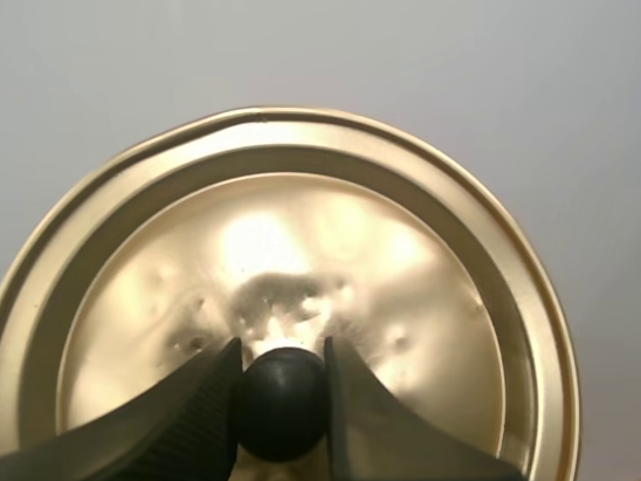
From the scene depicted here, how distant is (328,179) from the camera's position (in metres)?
0.15

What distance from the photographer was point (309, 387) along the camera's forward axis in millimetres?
114

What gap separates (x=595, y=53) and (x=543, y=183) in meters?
0.11

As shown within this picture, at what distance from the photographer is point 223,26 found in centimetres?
33.5

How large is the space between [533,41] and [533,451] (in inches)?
13.54

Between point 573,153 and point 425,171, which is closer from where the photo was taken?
point 425,171

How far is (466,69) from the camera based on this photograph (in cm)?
36.1

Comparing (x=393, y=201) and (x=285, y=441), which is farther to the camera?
(x=393, y=201)

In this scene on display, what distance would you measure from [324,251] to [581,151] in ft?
1.19

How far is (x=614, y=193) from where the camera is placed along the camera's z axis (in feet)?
1.40

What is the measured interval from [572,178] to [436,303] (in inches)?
13.58

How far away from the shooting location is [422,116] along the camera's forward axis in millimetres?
364

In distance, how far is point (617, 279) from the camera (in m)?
0.46

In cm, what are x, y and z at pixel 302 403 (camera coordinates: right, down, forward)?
(-0.5, 4.1, 11.3)

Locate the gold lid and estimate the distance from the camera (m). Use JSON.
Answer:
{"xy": [271, 302], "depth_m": 0.137}

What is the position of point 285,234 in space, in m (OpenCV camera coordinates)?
(-0.011, -0.002, 0.142)

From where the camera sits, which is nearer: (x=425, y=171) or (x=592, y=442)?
(x=425, y=171)

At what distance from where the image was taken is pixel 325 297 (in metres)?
0.14
